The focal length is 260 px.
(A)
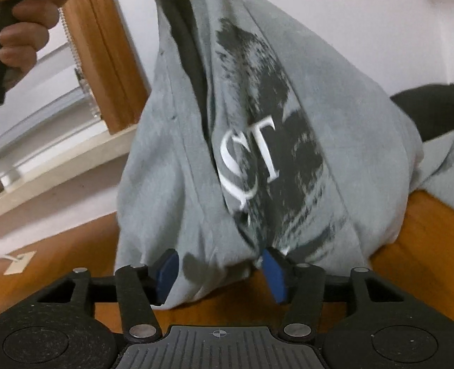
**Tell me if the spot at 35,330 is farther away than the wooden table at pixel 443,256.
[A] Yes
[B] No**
B

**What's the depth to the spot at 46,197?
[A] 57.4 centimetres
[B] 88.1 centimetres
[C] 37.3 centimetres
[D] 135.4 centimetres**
C

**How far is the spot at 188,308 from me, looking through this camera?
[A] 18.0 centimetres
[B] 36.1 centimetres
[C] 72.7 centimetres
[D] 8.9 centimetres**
A

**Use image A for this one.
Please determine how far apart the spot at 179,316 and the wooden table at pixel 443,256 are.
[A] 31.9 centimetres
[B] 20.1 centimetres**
B

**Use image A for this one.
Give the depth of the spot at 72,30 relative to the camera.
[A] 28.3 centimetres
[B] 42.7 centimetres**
A

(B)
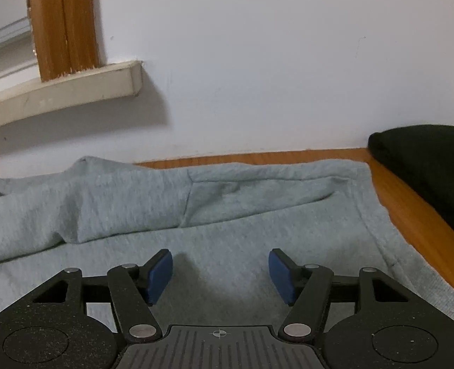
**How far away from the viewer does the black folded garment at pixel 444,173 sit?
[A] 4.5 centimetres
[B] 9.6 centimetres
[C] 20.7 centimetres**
C

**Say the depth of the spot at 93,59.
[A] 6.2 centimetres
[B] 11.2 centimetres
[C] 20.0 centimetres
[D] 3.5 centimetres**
C

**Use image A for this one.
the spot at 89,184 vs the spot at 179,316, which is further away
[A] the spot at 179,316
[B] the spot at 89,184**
B

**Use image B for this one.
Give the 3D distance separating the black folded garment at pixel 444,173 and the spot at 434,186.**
2.1 centimetres

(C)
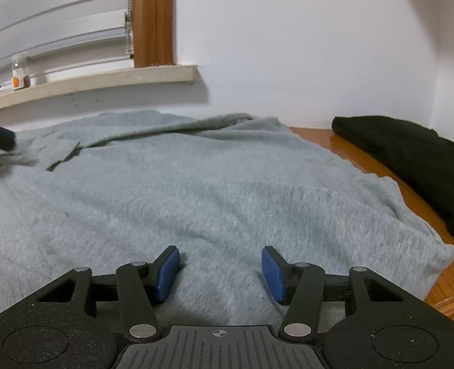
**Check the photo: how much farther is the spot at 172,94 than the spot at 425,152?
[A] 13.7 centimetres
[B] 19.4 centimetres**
A

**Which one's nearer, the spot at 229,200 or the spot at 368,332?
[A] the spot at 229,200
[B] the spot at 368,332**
B

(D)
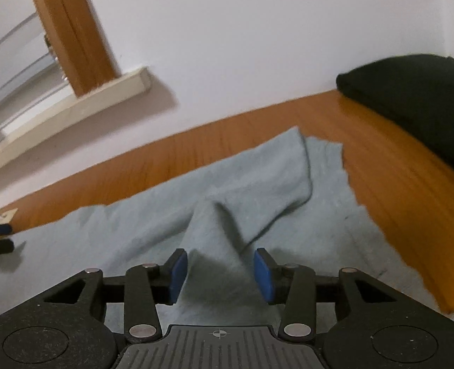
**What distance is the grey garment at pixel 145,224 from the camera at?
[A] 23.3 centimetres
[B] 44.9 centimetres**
A

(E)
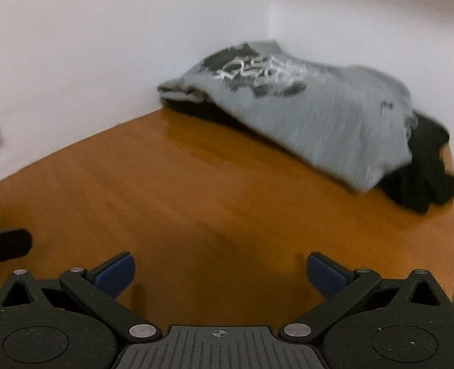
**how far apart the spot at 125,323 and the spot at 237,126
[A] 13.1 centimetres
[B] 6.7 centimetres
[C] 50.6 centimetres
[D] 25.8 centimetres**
D

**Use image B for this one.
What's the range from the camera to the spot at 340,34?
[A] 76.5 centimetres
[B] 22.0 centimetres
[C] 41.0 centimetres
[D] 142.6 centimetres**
B

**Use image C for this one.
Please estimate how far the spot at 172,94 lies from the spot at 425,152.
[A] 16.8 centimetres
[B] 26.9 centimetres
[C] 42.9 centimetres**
C

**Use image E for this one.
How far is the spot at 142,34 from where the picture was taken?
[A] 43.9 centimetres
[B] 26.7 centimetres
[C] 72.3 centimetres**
B

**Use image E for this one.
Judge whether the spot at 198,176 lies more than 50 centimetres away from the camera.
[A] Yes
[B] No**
B

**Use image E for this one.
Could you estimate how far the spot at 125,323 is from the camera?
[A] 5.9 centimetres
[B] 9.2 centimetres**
A

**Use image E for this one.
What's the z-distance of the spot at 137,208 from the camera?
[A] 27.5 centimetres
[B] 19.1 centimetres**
B

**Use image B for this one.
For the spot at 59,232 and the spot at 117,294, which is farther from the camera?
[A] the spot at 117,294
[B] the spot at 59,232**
B

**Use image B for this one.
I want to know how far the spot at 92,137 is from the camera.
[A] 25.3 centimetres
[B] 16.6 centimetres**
A

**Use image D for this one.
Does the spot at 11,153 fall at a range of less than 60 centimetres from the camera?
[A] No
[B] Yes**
B

